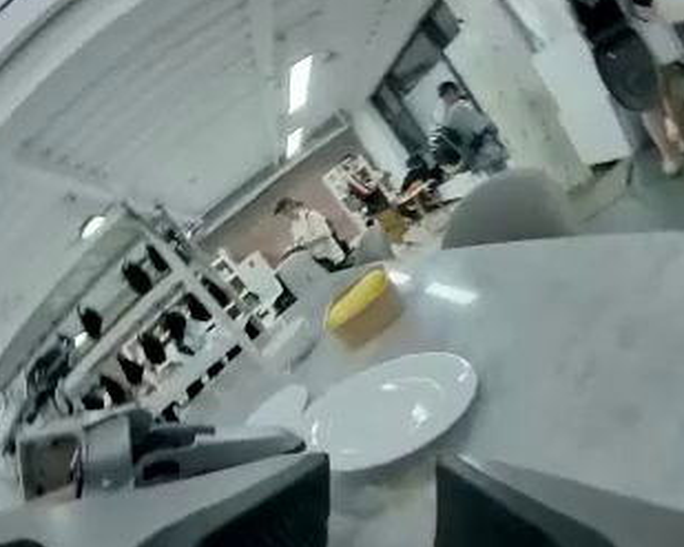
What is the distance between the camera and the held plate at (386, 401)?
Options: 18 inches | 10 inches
10 inches

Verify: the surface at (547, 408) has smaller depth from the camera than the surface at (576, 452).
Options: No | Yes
No

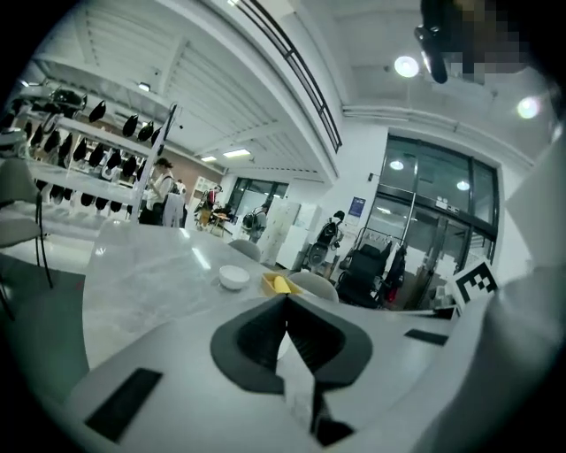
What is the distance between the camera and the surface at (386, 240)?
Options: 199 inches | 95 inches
95 inches

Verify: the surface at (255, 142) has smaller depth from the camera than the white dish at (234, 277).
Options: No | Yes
No

